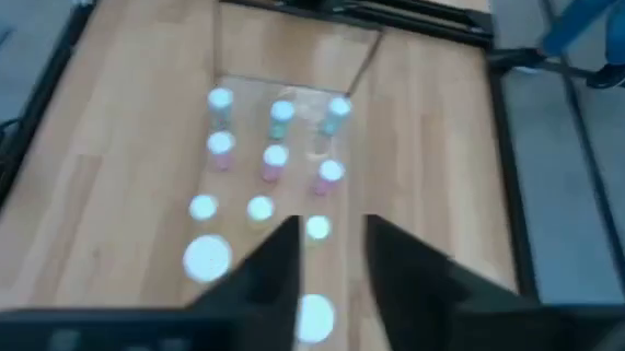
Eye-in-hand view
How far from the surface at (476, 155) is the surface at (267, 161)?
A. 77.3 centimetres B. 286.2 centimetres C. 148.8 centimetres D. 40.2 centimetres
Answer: D.
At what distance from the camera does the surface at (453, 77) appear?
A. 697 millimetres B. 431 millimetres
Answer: A.
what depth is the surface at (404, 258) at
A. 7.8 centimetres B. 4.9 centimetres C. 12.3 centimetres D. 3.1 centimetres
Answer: A.
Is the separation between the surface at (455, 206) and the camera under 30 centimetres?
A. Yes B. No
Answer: B.
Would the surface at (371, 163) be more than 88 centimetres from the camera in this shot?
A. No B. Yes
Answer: A.
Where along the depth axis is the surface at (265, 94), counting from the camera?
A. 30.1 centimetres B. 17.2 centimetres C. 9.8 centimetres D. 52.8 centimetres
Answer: D.
